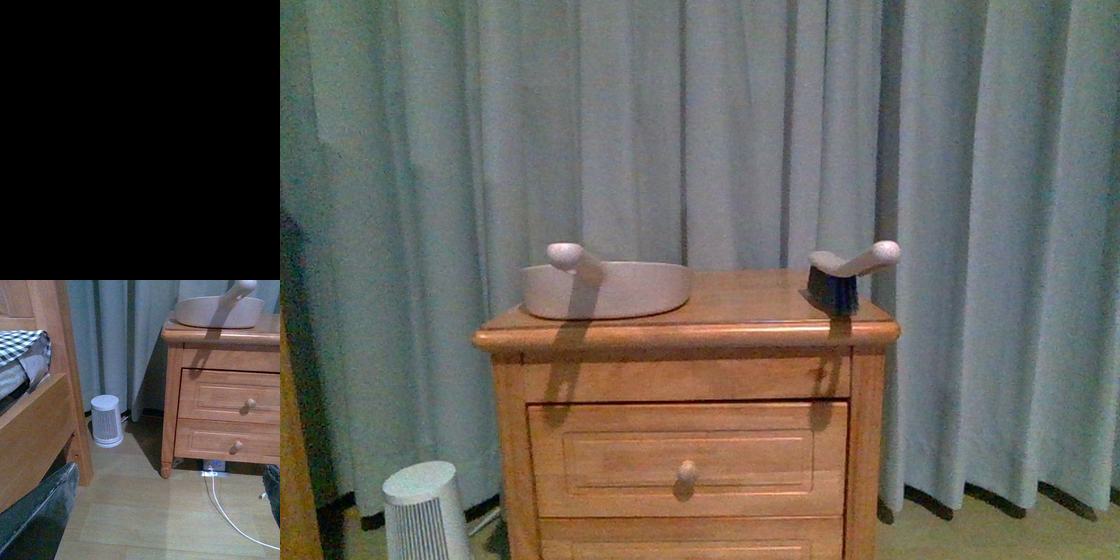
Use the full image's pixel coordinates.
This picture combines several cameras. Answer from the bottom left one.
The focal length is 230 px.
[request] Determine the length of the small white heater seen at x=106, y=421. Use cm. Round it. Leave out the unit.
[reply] 21
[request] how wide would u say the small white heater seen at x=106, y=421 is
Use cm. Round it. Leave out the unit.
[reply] 11
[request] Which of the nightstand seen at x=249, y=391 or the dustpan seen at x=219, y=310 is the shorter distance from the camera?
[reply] dustpan
